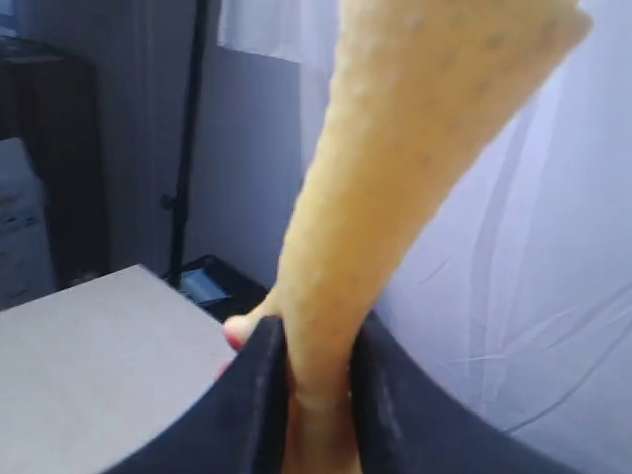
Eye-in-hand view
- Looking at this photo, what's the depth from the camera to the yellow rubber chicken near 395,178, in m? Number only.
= 0.080
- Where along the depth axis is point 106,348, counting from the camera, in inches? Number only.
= 24.0
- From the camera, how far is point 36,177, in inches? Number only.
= 46.1
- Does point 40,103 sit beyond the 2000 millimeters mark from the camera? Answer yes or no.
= No
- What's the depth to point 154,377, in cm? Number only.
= 57.9
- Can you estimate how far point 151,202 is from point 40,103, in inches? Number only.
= 13.0
